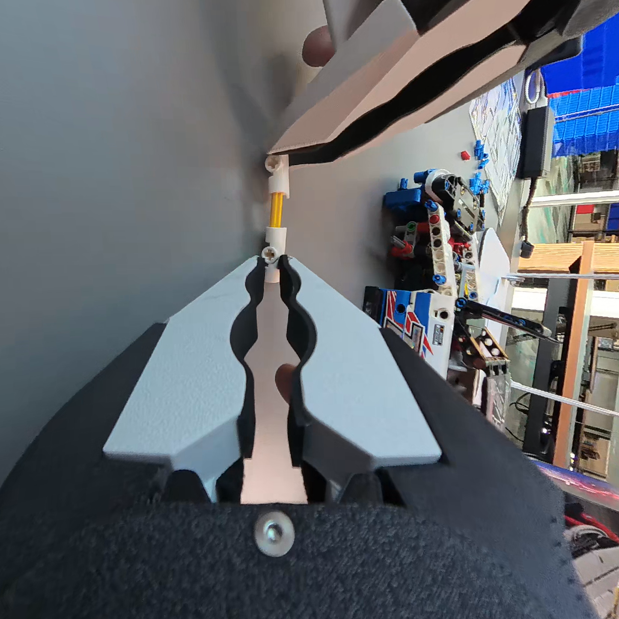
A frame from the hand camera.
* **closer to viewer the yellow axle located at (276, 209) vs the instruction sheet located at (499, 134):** The yellow axle.
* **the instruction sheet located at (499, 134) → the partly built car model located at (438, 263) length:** 32.4 centimetres.
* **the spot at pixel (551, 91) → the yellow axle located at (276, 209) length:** 75.9 centimetres.
